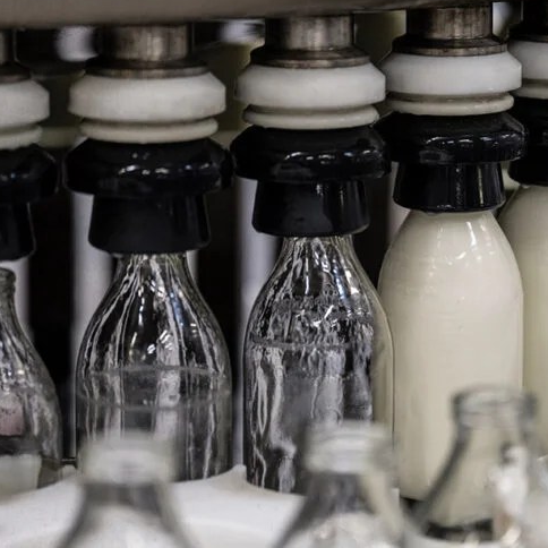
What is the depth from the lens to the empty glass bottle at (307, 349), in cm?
146.6
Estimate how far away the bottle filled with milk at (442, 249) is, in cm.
145.9
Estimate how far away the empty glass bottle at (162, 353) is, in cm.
146.9
